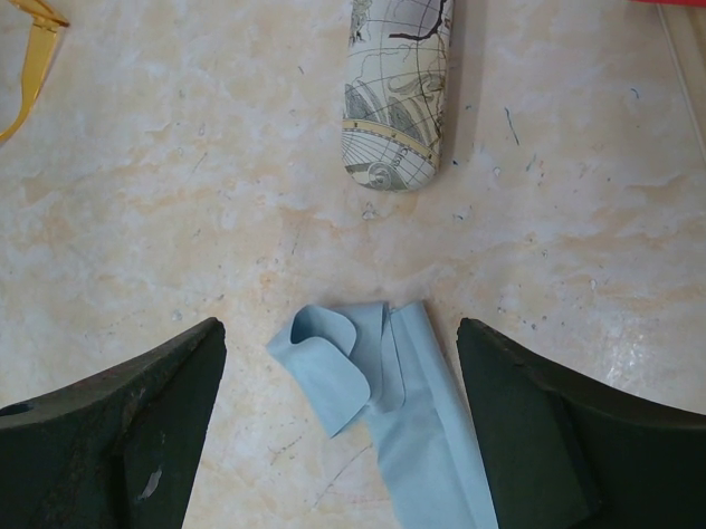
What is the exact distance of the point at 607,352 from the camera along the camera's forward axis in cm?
23.7

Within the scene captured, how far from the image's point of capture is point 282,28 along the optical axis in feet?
1.052

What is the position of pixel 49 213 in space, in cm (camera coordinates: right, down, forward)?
(-27.4, -4.6, 39.3)

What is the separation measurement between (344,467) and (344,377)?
0.208ft

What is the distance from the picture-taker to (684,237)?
0.228 m

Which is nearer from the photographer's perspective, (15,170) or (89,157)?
(89,157)

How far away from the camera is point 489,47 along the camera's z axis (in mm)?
269

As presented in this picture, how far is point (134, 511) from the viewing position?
85 millimetres

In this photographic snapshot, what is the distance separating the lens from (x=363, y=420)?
0.280m

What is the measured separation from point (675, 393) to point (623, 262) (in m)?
0.072

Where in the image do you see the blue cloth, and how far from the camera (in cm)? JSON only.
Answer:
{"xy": [389, 420], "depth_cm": 27.2}

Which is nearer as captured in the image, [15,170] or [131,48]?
[131,48]

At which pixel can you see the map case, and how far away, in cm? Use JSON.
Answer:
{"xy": [399, 95], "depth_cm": 24.8}

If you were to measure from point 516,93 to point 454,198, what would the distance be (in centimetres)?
7.2

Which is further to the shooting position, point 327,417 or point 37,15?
point 37,15

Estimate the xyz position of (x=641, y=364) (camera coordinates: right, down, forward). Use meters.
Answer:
(0.155, 0.054, 0.231)

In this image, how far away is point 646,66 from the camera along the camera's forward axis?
0.239m

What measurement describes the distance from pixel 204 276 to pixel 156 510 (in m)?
0.250

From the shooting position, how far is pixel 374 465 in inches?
10.92
